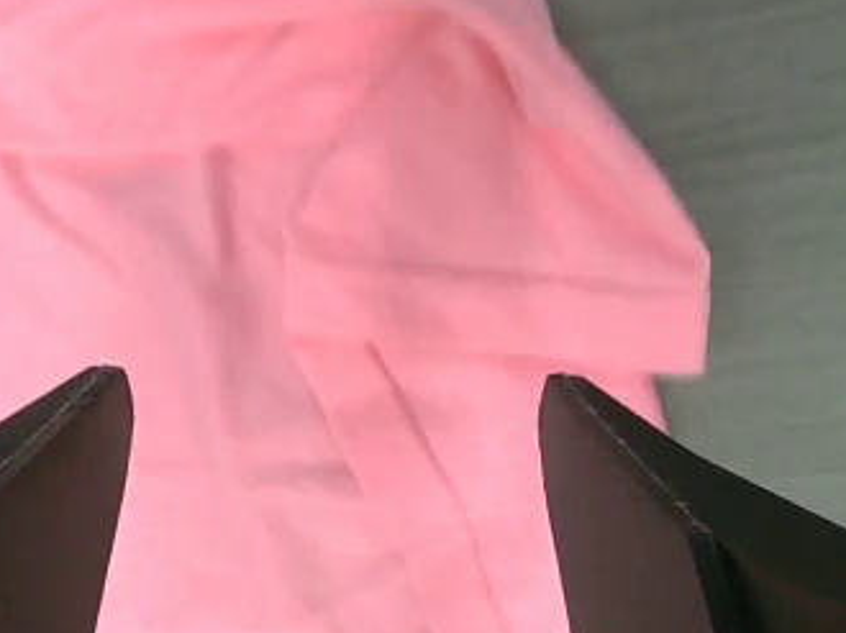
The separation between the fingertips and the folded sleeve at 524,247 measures 15.4 cm.
